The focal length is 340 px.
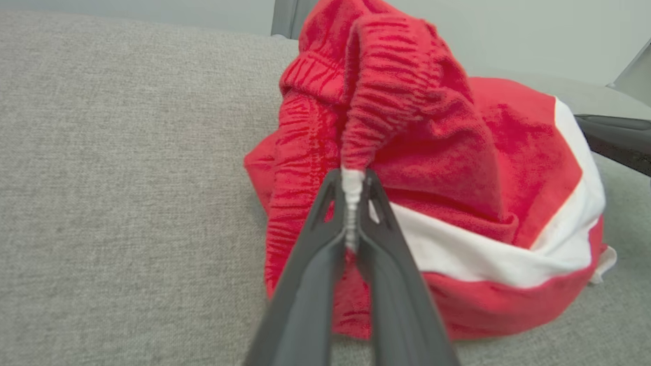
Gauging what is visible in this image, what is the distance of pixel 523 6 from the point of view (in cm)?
67.0

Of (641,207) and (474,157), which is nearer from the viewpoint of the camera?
(474,157)

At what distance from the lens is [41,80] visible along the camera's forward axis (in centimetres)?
18.6

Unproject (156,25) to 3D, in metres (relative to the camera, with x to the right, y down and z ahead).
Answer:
(-0.137, -0.128, 0.271)

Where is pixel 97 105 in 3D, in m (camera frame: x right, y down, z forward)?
(-0.121, -0.042, 0.181)

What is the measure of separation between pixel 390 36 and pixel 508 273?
0.272 feet

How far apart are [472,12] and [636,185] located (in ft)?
1.718

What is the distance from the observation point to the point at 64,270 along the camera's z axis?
0.123m

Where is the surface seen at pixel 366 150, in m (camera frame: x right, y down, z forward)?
(0.012, -0.009, 0.094)

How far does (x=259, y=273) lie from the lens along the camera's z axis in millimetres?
139

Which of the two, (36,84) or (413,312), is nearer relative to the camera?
(413,312)

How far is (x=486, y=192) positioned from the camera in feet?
0.354

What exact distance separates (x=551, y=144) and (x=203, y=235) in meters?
0.151

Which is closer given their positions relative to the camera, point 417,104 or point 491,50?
point 417,104

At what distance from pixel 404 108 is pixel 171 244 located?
0.346 ft

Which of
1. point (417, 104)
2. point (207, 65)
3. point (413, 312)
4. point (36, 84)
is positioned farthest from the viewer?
point (207, 65)

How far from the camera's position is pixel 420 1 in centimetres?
60.9

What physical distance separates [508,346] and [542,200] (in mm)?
65

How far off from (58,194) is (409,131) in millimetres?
142

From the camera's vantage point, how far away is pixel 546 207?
12.5 cm

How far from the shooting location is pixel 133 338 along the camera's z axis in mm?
115

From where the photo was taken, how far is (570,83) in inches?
17.52

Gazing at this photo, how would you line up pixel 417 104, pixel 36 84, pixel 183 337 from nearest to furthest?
pixel 417 104 → pixel 183 337 → pixel 36 84
